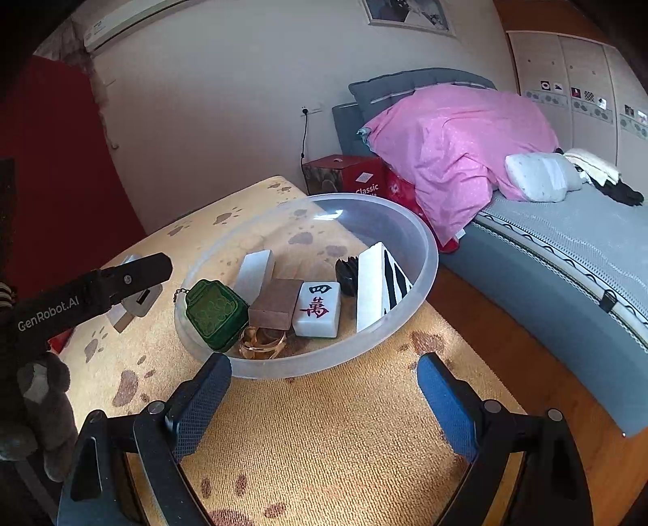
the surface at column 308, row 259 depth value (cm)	25
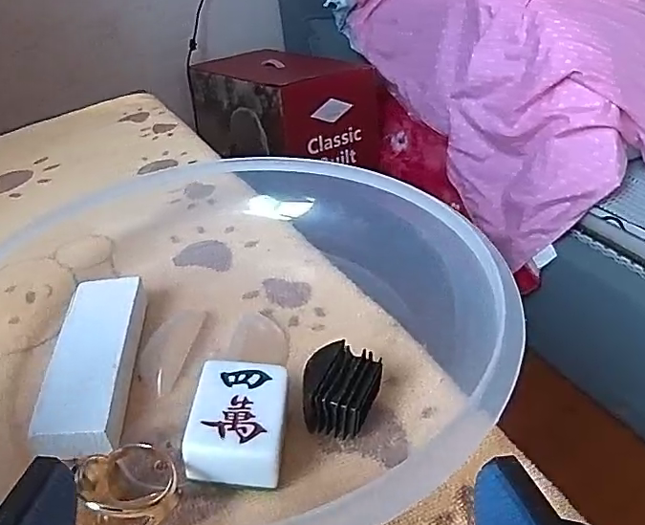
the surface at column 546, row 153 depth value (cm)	104
